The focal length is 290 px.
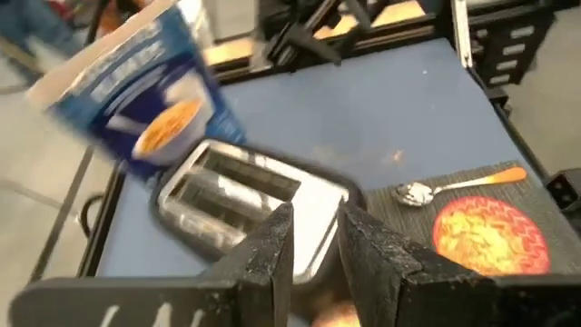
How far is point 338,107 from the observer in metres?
0.609

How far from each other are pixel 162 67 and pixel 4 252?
2.102m

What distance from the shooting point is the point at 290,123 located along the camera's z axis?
612 mm

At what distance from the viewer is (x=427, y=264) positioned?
6.1 cm

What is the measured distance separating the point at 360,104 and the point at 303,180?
13.44 inches

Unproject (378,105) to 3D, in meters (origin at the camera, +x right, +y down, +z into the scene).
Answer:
(0.171, -0.123, 0.591)

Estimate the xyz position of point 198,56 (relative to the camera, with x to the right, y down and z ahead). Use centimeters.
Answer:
(-14.5, -16.9, 44.9)

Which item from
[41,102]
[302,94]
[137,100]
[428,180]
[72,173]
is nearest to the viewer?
[41,102]

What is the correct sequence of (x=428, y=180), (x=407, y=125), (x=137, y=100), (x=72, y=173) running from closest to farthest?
(x=137, y=100) → (x=428, y=180) → (x=407, y=125) → (x=72, y=173)

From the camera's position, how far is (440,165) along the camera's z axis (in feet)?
1.601

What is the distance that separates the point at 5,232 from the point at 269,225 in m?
2.506

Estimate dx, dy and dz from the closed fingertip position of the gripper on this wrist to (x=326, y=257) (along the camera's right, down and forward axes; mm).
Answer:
(19, 61, 150)

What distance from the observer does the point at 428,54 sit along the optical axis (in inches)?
25.55

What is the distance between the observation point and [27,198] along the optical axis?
6.366 ft

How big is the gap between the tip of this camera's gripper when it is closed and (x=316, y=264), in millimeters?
161

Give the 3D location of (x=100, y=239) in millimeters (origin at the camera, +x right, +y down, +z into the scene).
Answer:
(-348, 131, 526)

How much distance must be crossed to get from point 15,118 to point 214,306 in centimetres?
350.5

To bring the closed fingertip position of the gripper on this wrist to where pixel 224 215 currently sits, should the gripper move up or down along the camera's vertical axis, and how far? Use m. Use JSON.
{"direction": "down", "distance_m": 0.031}

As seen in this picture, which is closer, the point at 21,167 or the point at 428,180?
the point at 428,180

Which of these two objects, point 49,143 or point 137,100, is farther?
point 49,143

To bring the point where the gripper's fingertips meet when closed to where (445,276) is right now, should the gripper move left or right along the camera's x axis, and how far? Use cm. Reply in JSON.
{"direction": "right", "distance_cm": 1.9}

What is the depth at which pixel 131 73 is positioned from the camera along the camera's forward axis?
390 millimetres

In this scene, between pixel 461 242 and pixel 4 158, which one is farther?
pixel 4 158

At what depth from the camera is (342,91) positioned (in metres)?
0.635

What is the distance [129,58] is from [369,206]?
0.405m

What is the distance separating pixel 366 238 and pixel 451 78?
63.4 centimetres

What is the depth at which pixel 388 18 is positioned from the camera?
73.9 centimetres
